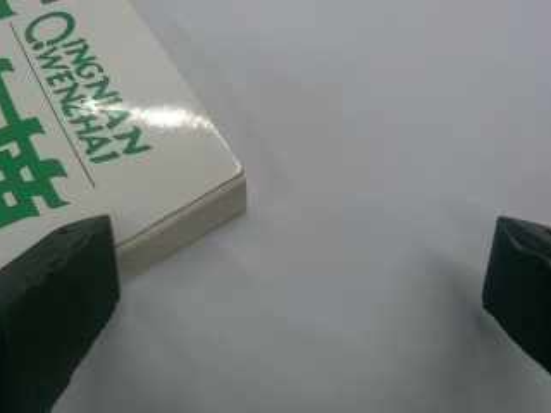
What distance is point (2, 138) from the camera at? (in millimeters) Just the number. 92
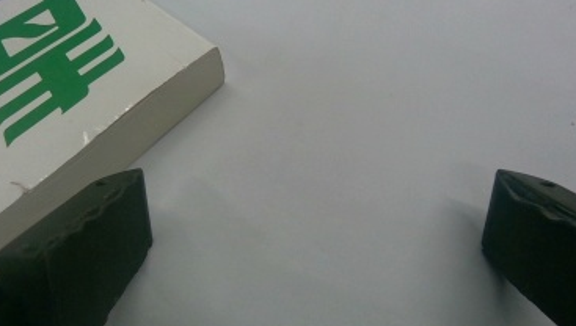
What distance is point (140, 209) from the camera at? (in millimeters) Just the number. 80
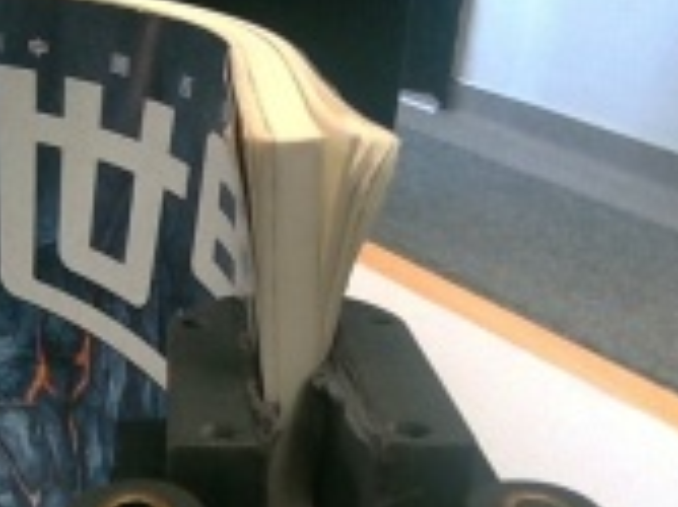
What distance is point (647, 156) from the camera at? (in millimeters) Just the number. 1868
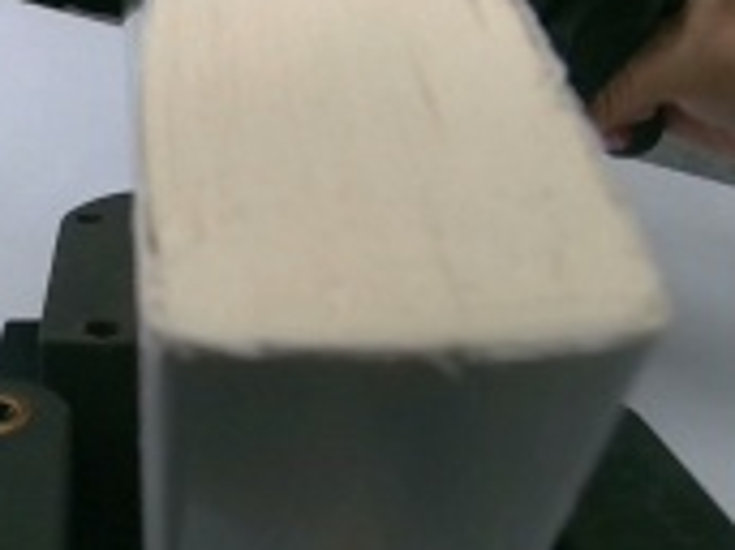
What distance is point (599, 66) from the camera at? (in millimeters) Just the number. 277
